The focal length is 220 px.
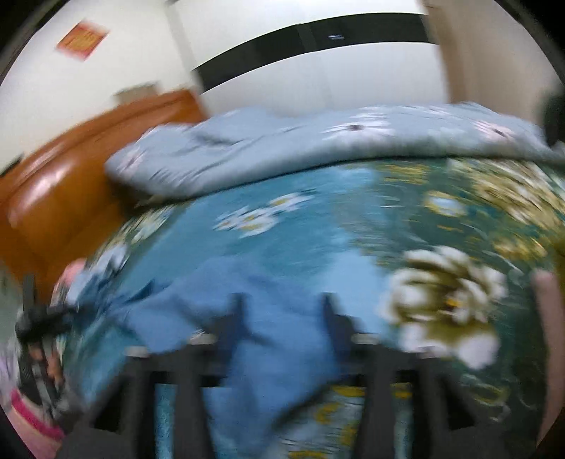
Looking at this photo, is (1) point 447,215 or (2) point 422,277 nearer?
(2) point 422,277

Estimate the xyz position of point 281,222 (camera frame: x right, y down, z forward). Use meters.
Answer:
(0.001, -0.038, 0.412)

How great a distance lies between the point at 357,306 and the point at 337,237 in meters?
0.132

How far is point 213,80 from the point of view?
4.956ft

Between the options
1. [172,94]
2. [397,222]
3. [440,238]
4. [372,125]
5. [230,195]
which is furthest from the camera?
[172,94]

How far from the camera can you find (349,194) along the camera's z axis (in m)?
0.416

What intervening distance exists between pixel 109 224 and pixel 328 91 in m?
1.746

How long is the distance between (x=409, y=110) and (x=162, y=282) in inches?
44.10

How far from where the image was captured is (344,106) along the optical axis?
1.439 metres

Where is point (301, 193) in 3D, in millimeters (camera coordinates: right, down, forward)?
(44, -112, 484)

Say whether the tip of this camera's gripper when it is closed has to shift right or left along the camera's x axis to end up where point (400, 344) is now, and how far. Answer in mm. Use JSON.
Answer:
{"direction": "right", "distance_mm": 110}

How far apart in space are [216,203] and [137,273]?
1.004ft

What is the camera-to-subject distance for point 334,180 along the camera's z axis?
1.579 ft

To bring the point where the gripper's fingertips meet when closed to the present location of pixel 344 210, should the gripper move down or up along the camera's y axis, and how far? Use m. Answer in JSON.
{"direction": "up", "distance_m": 0.095}

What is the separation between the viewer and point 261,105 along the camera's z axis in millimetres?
1588

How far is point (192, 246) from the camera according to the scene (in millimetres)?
460

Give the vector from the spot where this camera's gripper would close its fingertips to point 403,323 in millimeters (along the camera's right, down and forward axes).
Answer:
(119, 44, 51)

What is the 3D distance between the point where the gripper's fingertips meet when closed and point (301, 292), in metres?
0.134

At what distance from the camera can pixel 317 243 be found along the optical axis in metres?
0.330

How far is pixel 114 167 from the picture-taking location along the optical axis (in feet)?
2.364

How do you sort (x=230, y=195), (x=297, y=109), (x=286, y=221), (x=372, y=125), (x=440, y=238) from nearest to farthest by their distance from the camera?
(x=440, y=238) → (x=286, y=221) → (x=372, y=125) → (x=230, y=195) → (x=297, y=109)

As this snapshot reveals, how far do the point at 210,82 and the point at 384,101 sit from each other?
153.1cm

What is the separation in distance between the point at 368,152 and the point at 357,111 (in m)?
0.702

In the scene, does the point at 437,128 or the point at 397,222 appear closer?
the point at 397,222

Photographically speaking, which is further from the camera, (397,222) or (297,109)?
(297,109)

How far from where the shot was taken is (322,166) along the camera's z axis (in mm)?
572

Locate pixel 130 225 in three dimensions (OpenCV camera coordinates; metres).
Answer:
(-0.671, -0.079, 0.794)
